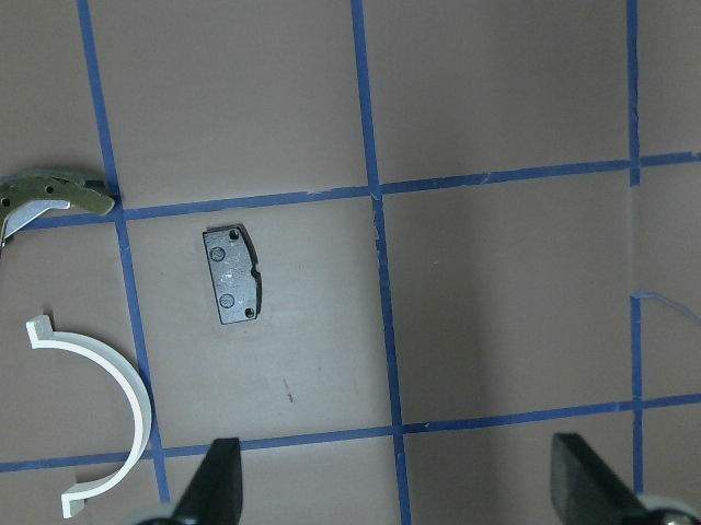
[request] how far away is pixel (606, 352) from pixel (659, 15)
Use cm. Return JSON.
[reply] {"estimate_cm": 31.4}
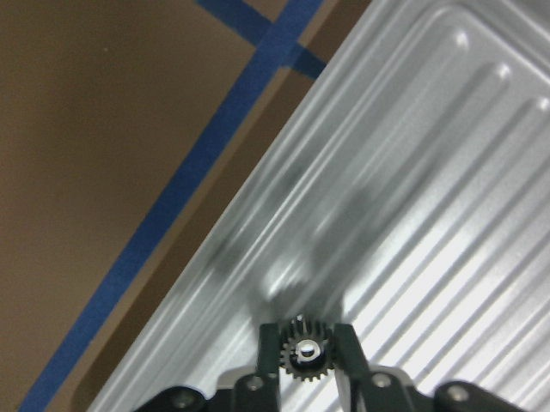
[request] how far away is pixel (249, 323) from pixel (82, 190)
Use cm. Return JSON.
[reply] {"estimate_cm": 8.5}
